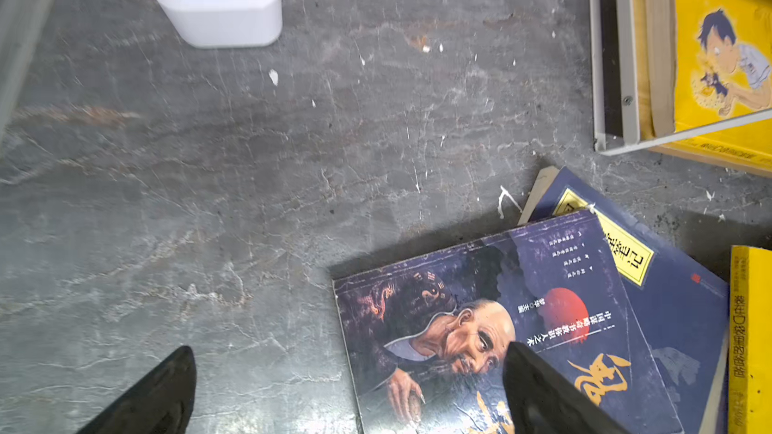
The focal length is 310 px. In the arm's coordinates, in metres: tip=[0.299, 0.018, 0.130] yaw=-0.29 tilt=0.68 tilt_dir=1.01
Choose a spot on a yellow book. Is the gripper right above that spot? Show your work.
Yellow book: at (719, 42)
Going straight down, the gripper lands at: (308, 301)
Gap right in the picture ≈ 0.347 m
Gap up in the picture ≈ 0.197 m
Picture right, in the arm's axes = (cos(yaw), sin(yaw)) = (cos(-0.29), sin(-0.29)) = (0.958, -0.286)
Picture up, in the arm's axes = (-sin(yaw), cos(yaw)) = (0.286, 0.958)
Move = gap right × picture right + gap up × picture up = 0.347 × (0.958, -0.286) + 0.197 × (0.286, 0.958) = (0.389, 0.089) m
New position = tip + move = (0.299, 0.018) + (0.389, 0.089) = (0.688, 0.107) m
Length of the move = √(0.389² + 0.089²) = 0.399 m
Lined up (within 0.02 m)? 0.399 ≥ 0.02, so no
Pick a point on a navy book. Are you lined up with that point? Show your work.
Navy book: at (433, 314)
Going straight down, the gripper lands at: (308, 301)
Gap right in the picture ≈ 0.086 m
Gap up in the picture ≈ -0.009 m
Picture right, in the arm's axes = (cos(yaw), sin(yaw)) = (cos(-0.29), sin(-0.29)) = (0.958, -0.286)
Picture up, in the arm's axes = (-sin(yaw), cos(yaw)) = (0.286, 0.958)
Move = gap right × picture right + gap up × picture up = 0.086 × (0.958, -0.286) + (-0.009) × (0.286, 0.958) = (0.080, -0.033) m
New position = tip + move = (0.299, 0.018) + (0.080, -0.033) = (0.379, -0.015) m
Length of the move = √(0.080² + (-0.033)²) = 0.087 m
Lined up (within 0.02 m)? 0.087 ≥ 0.02, so no
